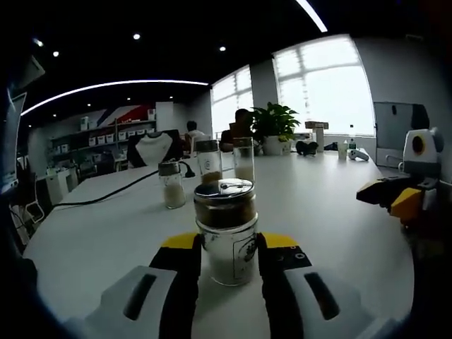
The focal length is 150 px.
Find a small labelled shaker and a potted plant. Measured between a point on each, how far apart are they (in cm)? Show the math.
Small labelled shaker: at (207, 148), depth ≈ 31.1 cm
Potted plant: at (273, 123), depth ≈ 90.1 cm
Offset across the image ≈ 40.7 cm
Depth offset = 90.1 - 31.1 = 59.0 cm
Total distance = √(offset across the image² + depth offset²) = √(40.7² + 59.0²) = 71.7 cm
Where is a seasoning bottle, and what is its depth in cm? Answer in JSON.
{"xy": [227, 215], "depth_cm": 8.5}
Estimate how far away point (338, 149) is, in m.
0.678
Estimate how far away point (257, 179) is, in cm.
43.9
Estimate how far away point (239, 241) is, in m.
0.089
